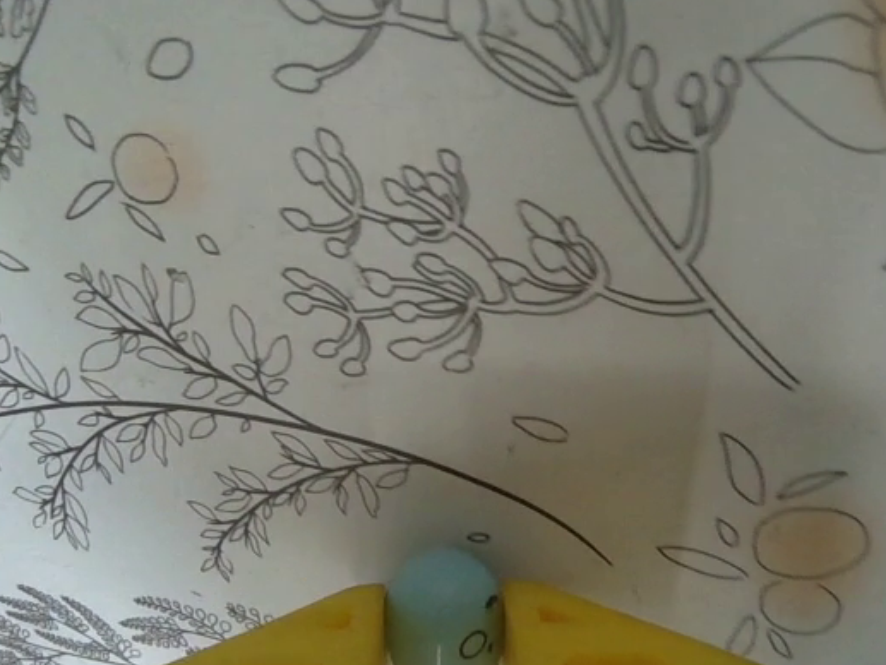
<question>If I'm looking through this camera, how far away is the earbud, in millimeters? No need to be exact.</question>
<answer>86mm</answer>
